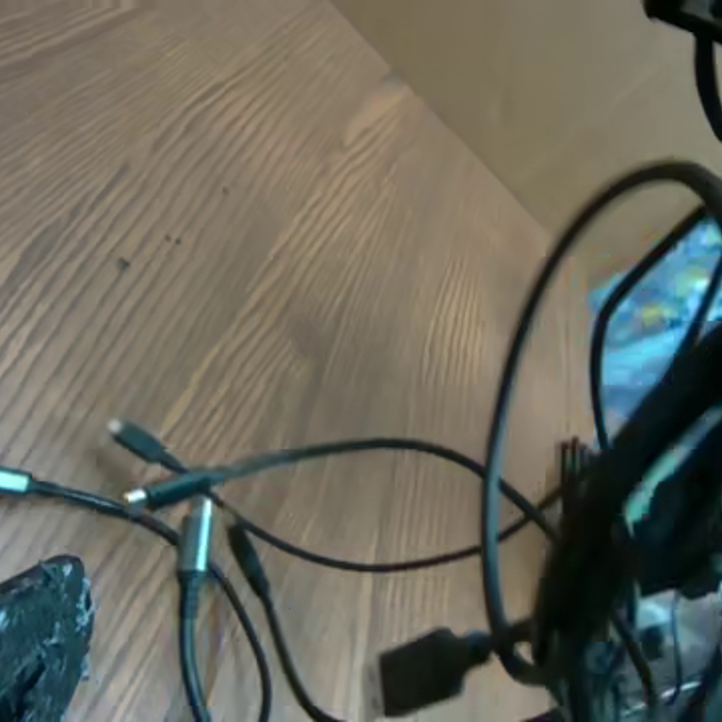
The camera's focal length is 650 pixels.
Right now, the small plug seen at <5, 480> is 29.1 centimeters from the gripper tips.
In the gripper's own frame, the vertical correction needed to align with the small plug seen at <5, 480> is 11.4 centimeters down.
